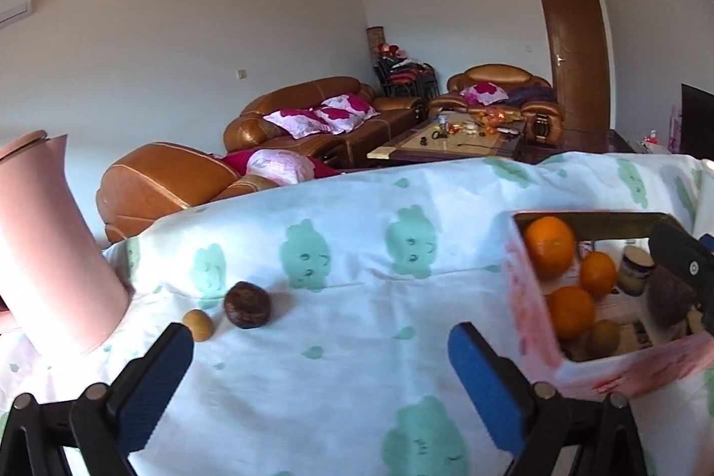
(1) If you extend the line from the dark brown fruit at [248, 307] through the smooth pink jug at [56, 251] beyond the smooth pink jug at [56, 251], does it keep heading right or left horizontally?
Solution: left
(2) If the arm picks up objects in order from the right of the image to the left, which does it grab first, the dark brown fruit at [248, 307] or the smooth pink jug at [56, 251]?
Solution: the dark brown fruit
